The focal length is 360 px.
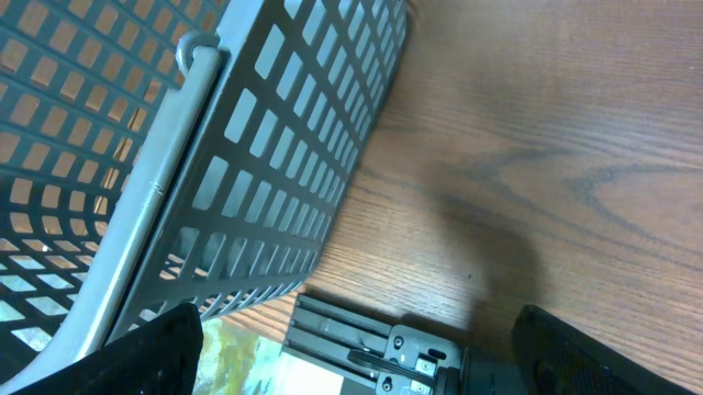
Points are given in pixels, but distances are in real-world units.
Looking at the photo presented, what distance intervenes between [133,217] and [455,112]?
34.4cm

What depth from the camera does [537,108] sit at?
1.192 feet

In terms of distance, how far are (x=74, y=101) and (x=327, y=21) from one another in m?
0.26

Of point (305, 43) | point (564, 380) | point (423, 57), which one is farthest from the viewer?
point (423, 57)

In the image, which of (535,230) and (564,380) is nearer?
(564,380)

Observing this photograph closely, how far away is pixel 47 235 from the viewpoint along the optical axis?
0.997 feet

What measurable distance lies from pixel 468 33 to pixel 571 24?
0.343 ft

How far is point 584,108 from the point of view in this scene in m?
0.35

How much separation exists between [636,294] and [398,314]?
0.21 m

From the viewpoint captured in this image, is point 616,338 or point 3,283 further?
point 616,338

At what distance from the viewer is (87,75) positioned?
31.2cm

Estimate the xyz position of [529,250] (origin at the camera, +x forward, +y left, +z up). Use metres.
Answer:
(0.335, -0.166, -0.049)

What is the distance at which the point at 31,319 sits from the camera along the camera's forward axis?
0.20m

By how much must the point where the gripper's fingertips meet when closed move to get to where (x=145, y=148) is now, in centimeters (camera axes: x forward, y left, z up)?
(2.2, 6.8, 5.0)

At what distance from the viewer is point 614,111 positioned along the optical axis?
1.120 ft

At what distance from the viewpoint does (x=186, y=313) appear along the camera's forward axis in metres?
0.10

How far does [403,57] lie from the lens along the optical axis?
1.389 feet

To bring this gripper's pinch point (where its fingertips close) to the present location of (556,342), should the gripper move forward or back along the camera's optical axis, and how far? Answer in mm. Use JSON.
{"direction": "back", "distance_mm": 20}

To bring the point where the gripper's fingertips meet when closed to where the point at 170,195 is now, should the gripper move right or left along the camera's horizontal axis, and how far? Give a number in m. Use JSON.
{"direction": "left", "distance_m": 0.062}

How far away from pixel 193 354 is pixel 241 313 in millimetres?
325

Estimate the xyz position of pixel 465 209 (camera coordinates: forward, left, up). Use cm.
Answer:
(36.1, -11.2, -1.1)

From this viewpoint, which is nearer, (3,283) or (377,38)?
(3,283)

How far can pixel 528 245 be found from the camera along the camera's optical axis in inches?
13.27

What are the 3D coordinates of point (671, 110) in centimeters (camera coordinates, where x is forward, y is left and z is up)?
(32.7, -29.5, 8.2)

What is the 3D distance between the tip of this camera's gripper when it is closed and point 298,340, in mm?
295

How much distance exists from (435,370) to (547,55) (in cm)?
33.5

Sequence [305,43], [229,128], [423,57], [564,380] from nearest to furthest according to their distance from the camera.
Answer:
[564,380] → [229,128] → [305,43] → [423,57]
